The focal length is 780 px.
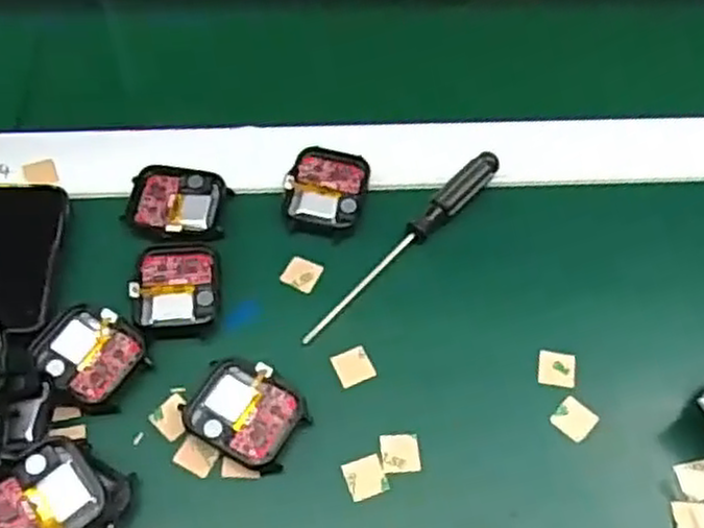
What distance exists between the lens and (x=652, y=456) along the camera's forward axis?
0.32 meters

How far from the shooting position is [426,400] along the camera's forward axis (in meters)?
0.33

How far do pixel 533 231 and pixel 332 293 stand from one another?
0.336 ft

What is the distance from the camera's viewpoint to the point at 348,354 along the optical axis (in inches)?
13.40

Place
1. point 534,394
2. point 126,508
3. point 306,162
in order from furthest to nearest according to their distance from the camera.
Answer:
point 306,162, point 534,394, point 126,508

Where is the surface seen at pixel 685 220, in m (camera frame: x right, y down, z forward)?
(0.162, -0.021, 0.381)

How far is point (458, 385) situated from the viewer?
336mm

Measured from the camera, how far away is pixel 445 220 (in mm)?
371

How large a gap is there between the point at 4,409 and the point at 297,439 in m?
0.11

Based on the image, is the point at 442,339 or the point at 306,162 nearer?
the point at 442,339

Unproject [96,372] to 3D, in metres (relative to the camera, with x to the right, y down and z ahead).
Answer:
(-0.106, 0.045, 0.322)

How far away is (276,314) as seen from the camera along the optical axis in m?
0.35

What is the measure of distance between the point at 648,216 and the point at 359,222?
14.1 cm

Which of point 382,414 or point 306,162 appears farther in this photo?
point 306,162

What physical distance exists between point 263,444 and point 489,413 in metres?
0.10

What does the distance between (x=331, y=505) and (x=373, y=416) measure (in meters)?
0.04

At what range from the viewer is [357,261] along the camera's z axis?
36.4 centimetres

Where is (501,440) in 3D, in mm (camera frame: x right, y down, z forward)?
(61, 73, 323)

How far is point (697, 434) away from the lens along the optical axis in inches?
12.77

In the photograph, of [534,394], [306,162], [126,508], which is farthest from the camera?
[306,162]

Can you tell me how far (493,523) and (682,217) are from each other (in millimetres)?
180

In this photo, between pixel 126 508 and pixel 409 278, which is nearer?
pixel 126 508

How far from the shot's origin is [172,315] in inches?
13.30
